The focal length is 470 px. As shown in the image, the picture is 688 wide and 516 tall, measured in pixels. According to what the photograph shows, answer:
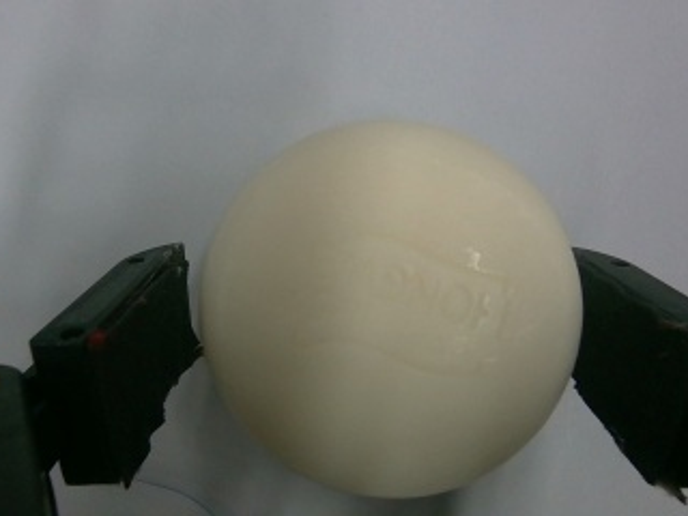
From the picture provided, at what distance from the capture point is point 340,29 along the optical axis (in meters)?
0.116

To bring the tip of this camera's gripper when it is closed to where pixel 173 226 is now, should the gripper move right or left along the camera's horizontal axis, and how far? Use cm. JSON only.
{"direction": "left", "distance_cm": 4.7}

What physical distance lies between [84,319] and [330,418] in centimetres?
4.0

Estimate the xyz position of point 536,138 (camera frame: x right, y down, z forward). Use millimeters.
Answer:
(47, -29, 116)

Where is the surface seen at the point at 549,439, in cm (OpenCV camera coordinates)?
(4.9, 4.4, 11.3)

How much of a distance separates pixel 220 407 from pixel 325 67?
0.285ft

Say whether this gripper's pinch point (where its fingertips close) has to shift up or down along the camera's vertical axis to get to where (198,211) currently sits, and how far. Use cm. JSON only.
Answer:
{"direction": "up", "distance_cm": 1.9}

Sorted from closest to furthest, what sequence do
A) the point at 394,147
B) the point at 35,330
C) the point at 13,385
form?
the point at 13,385 < the point at 394,147 < the point at 35,330

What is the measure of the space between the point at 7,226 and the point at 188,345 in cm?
6.5

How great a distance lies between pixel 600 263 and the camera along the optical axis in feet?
0.276

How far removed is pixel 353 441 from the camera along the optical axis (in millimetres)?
75

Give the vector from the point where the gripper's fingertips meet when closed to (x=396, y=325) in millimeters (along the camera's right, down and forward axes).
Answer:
(3, 3, -39)

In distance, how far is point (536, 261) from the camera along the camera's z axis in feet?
0.251

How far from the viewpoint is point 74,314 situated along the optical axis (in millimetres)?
65

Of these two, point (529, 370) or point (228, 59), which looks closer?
point (529, 370)

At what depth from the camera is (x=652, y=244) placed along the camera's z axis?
0.115 metres

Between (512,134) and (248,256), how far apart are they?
0.075 m

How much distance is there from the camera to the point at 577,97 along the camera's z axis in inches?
4.58

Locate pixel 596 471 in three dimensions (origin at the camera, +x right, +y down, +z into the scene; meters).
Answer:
(0.060, 0.051, 0.113)

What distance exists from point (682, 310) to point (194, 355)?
8.0cm

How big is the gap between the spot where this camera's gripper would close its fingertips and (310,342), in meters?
0.040

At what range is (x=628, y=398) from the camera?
74 millimetres

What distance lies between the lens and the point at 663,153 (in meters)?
0.116

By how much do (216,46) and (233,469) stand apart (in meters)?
0.104

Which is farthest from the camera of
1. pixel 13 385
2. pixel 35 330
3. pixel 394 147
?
pixel 35 330

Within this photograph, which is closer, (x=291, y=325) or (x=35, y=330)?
(x=291, y=325)

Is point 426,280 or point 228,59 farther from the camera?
point 228,59
